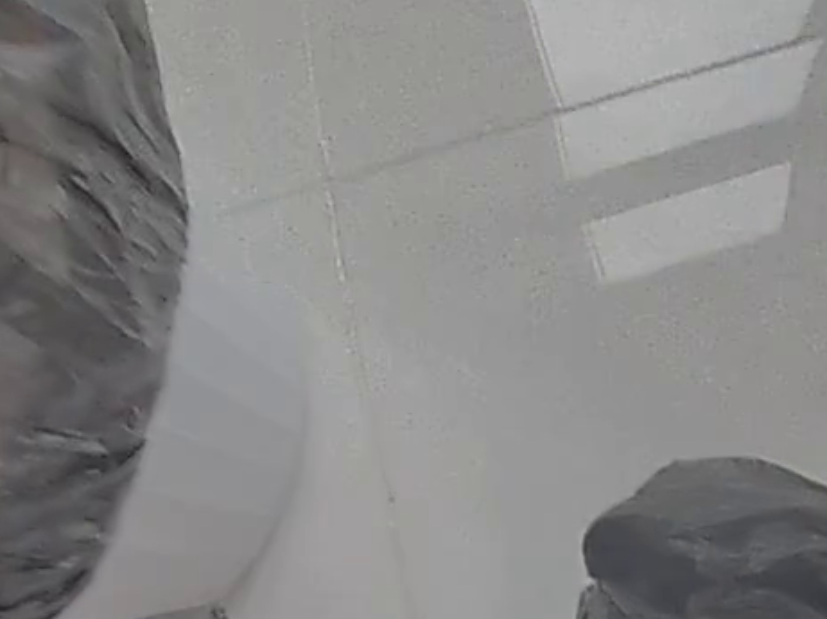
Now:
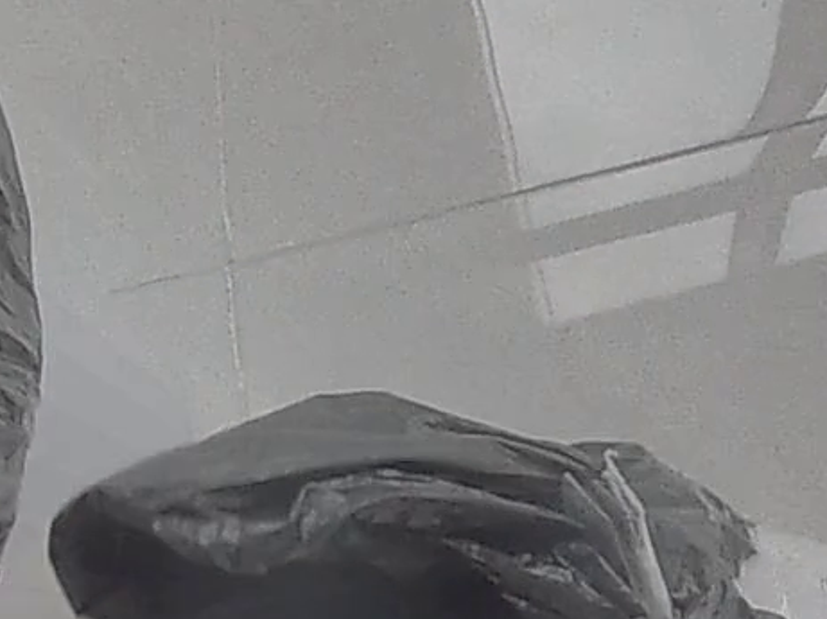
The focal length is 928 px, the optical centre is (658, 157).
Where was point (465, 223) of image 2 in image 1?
[529, 162]
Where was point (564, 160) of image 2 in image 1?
[616, 81]
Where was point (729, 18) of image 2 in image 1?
out of view
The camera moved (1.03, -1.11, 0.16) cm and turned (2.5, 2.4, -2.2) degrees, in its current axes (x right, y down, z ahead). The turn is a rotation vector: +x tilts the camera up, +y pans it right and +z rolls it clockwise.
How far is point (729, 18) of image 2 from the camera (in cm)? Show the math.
In image 1: out of view, so can't triangulate
Estimated depth ≈ 44.4 cm
